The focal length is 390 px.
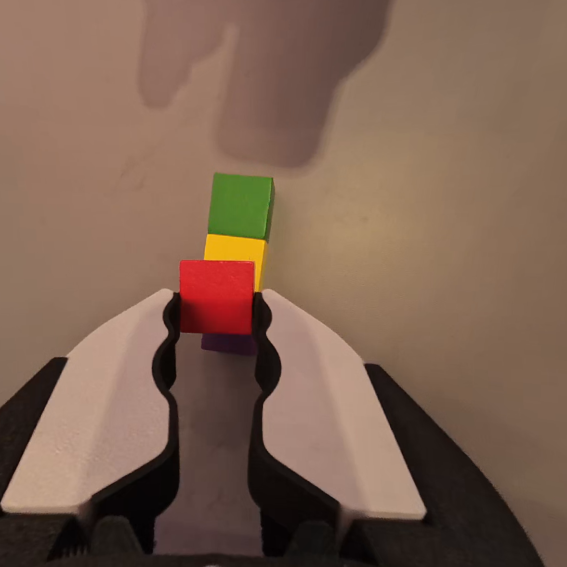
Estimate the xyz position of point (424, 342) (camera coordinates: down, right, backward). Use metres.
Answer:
(0.029, 0.061, -0.189)

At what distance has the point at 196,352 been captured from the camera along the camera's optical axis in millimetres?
189

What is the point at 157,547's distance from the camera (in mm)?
189

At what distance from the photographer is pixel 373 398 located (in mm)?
87

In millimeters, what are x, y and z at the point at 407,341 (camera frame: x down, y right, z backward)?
(29, 54, -189)

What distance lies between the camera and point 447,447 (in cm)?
7.8

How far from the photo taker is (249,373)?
0.189m

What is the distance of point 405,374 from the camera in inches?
7.43

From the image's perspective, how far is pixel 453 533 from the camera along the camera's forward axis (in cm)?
6.2

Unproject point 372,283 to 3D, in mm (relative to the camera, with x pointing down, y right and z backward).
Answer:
(2, 38, -189)

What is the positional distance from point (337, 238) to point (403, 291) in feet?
0.127

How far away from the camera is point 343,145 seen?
19.0 centimetres

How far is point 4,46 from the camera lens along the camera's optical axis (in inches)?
7.51
